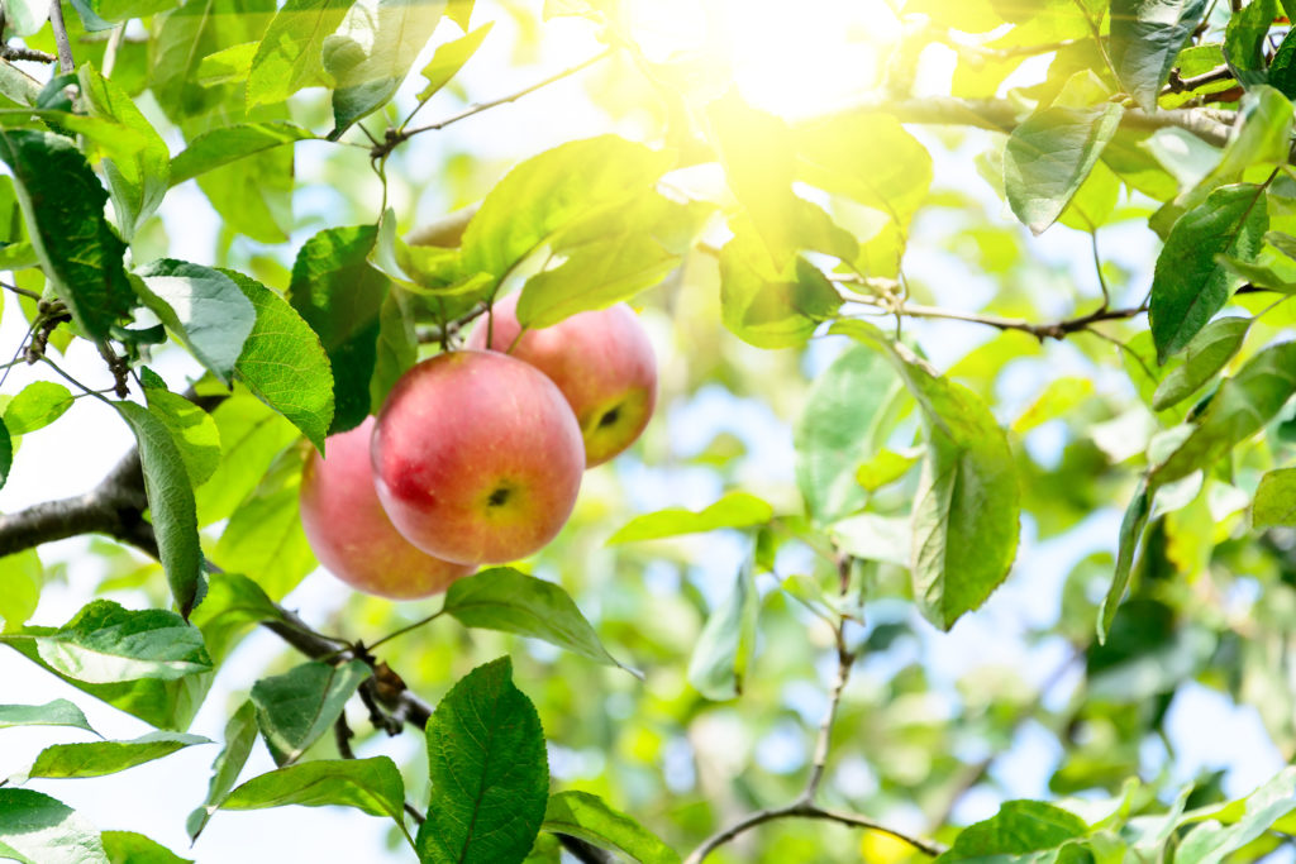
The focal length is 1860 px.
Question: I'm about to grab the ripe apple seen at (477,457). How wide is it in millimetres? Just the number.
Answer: 75

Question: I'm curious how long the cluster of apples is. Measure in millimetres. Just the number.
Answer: 147

